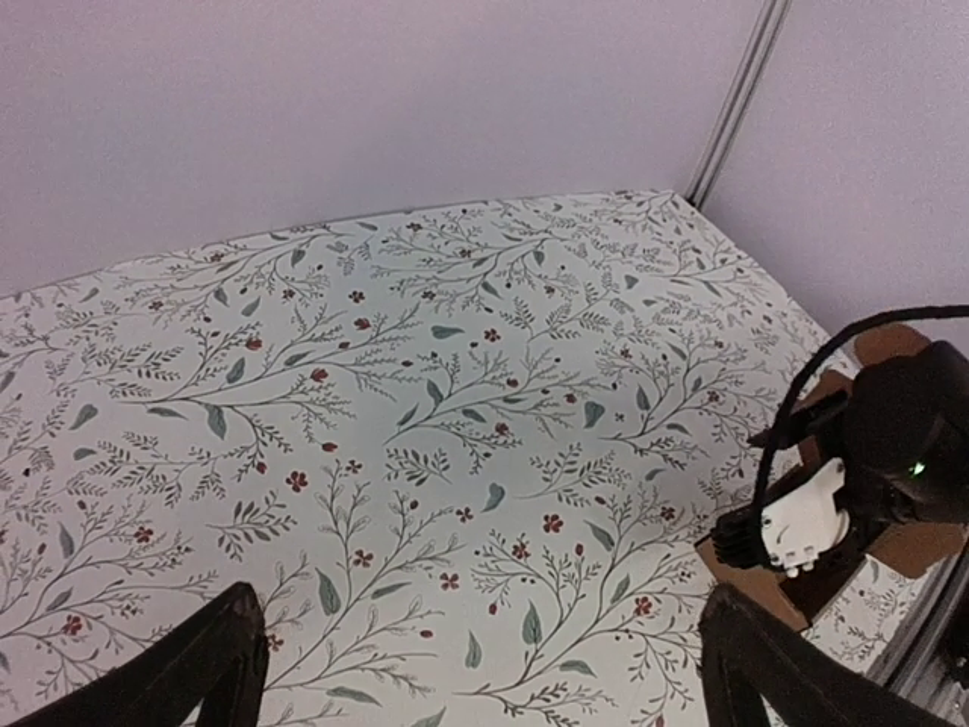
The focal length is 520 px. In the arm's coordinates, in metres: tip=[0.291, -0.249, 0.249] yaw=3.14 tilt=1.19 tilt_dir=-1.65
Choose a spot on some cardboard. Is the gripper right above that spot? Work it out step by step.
Cardboard: at (910, 546)
Spot straight below the gripper: (404, 706)
Gap right in the image ≈ 0.374 m
Gap up in the image ≈ 0.067 m
Image right, in the arm's axes = (cos(yaw), sin(yaw)) = (cos(3.14), sin(3.14)) = (-1.000, 0.002)
Image up, in the arm's axes = (-sin(yaw), cos(yaw)) = (-0.002, -1.000)
Move = gap right × image right + gap up × image up = 0.374 × (-1.000, 0.002) + 0.067 × (-0.002, -1.000) = (-0.374, -0.066) m
Target = tip + move = (0.291, -0.249) + (-0.374, -0.066) = (-0.083, -0.315) m
Distance to move = √((-0.374)² + (-0.066)²) = 0.380 m
Lined up (within 0.02 m)? 0.380 ≥ 0.02, so no
